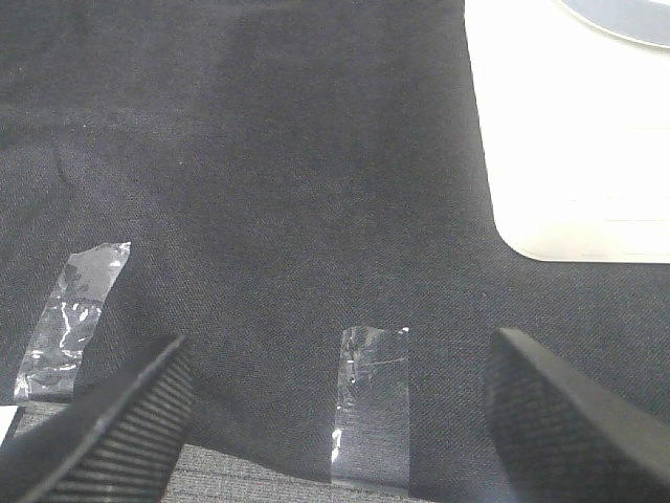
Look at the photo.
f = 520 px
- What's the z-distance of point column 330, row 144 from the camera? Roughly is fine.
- It's roughly 44cm from the lens.
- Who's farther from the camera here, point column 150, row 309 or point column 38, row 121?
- Point column 38, row 121.
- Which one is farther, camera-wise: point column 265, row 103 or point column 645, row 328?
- Point column 265, row 103 sits farther back.
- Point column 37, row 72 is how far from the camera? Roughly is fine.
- Its depth is about 50cm.
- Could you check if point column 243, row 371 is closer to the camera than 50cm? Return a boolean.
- true
